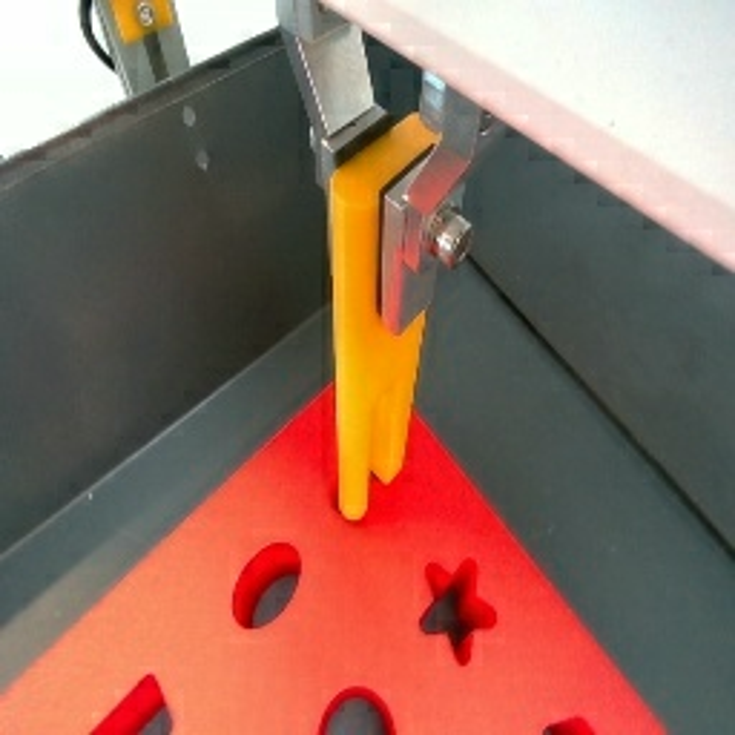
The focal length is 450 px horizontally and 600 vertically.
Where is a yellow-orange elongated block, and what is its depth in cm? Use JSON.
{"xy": [377, 368], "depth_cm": 16.6}
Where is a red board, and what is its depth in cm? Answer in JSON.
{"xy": [363, 592], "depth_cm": 22.2}
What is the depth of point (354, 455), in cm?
19.2
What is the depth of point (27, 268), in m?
0.225
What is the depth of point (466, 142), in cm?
10.5
